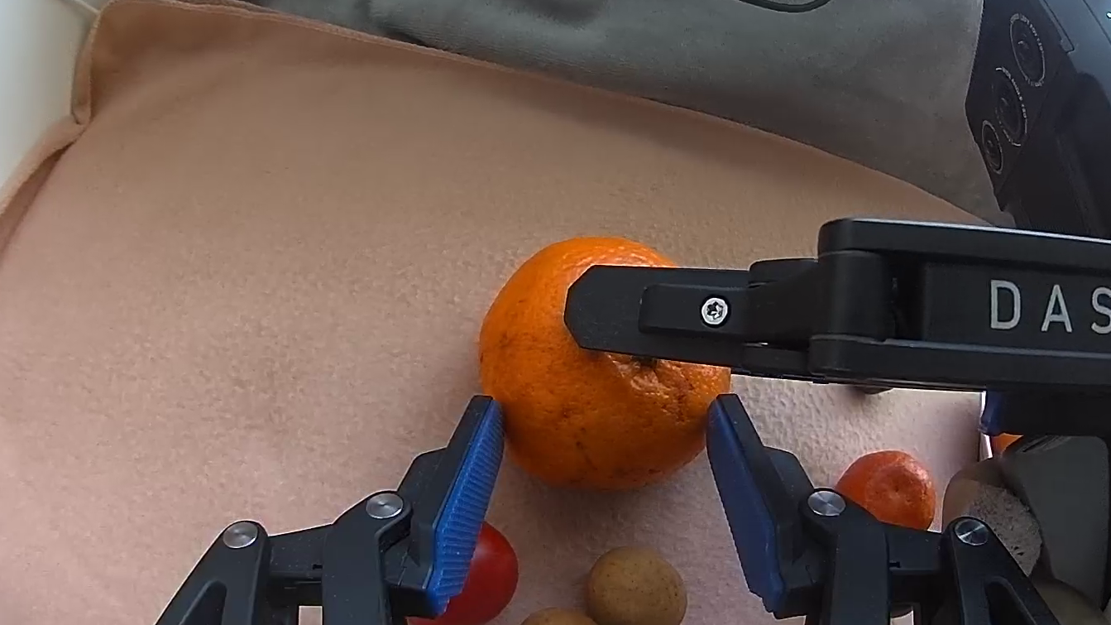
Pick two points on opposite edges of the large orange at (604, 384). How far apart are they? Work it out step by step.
Physical size: about 6.7 cm
Edges: (535, 253), (656, 481)
Size in pixels = sqrt((656 - 535)^2 + (481 - 253)^2) = 258 px
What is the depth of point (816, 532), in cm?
6.9
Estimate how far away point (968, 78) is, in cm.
24.8
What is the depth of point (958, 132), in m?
0.288
